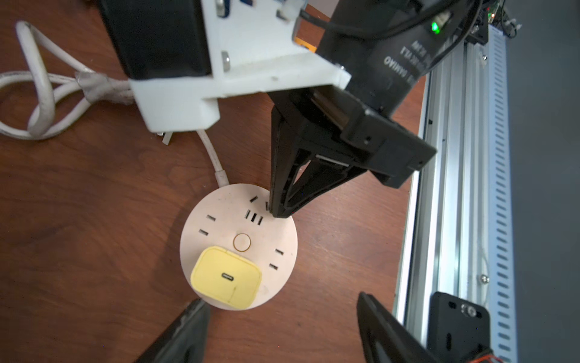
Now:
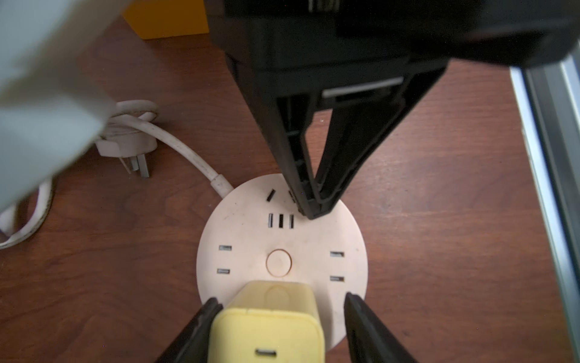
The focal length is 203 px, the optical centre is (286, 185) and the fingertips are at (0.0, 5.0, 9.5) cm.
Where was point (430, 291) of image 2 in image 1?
[323, 302]
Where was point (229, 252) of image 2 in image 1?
[212, 222]
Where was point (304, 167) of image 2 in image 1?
[289, 182]
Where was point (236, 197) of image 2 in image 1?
[231, 190]
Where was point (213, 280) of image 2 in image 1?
[193, 235]
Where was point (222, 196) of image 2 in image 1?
[220, 185]
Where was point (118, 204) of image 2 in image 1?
[133, 152]
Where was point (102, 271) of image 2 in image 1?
[95, 195]
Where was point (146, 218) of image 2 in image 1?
[151, 172]
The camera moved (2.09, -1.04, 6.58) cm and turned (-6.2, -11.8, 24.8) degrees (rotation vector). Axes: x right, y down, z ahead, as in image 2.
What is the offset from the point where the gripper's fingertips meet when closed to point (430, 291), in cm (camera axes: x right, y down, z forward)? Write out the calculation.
In image 1: (323, 302)
Lens distortion: small, but non-square pixels can throw off triangulation
Depth by eye ~ 13.7 cm
Right of the camera ~ 9.8 cm
Down from the camera ~ 6.7 cm
From the fingertips = (right, down, depth) - fingertips = (9.8, 6.7, 13.7) - (0.0, 5.0, 9.5) = (9.8, 1.7, 4.2) cm
Would the fingertips close on that exact spot? no
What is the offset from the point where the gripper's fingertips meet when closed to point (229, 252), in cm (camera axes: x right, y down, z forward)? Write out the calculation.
In image 1: (212, 222)
Lens distortion: small
With the camera's turn undone = (212, 222) rotated by (6.2, 11.8, -24.8) degrees = (272, 216)
Disparity in x = 272 - 229 = 43 px
Pixels from centre = 272 - 286 = -14 px
Depth = (focal length * move right - pixels from centre * move ahead) / disparity = (203 * 2.09 - (-14) * 6.58) / 43 = (424.27 - (-92.12)) / 43 = 516.39 / 43 = 12.0 cm
Right of the camera ~ -3.3 cm
Down from the camera ~ 3.7 cm
From the fingertips = (right, down, depth) - fingertips = (-3.3, 3.7, 12.0) - (0.0, 5.0, 9.5) = (-3.3, -1.3, 2.5) cm
Would the fingertips close on that exact spot? no
